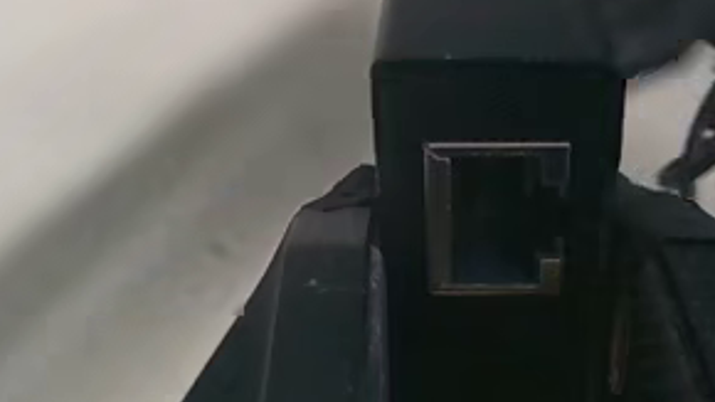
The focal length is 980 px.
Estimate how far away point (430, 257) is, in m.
0.08
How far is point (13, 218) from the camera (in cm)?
19.4
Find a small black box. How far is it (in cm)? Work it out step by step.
Position in the image: (496, 87)
Edge pixels: (383, 250), (607, 250)
Apparent size = 607 - 383 = 224 px
Real size ≈ 1.8 cm
Distance = focal length * real size / apparent size = 980 * 1.8 / 224 = 7.9 cm
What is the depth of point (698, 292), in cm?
7.0
